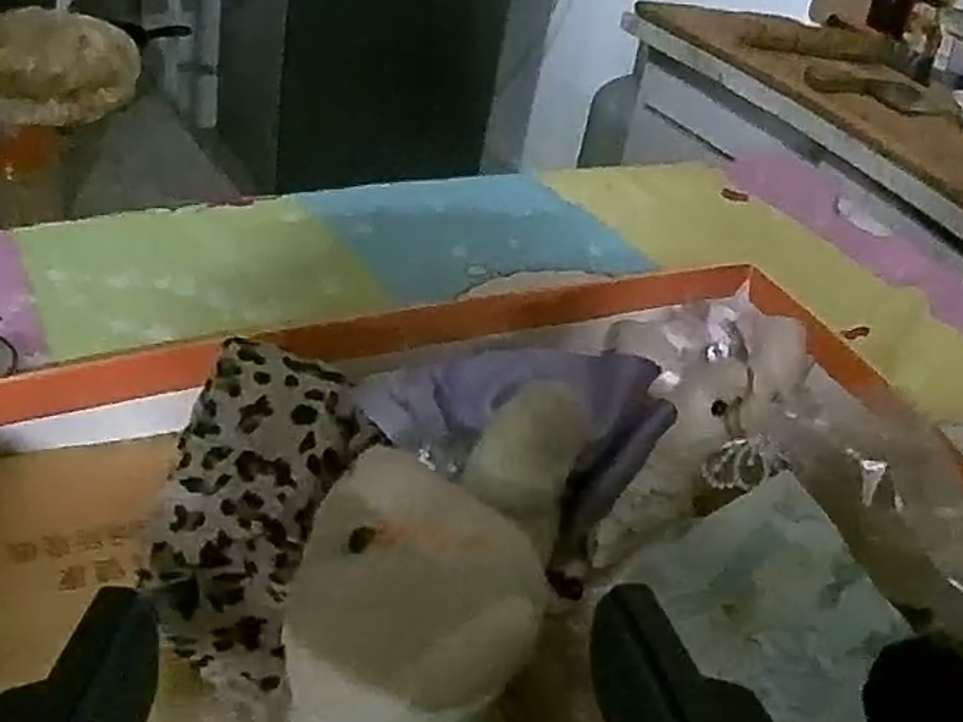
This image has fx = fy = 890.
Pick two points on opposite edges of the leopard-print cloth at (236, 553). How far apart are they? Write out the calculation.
Real size ≈ 7.8 cm
Opposite edges: (190, 666), (315, 362)
Size in pixels = √((315 − 190)² + (666 − 362)²) = 329 px
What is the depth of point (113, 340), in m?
0.298
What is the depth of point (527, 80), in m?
2.212
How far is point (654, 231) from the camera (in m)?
0.416
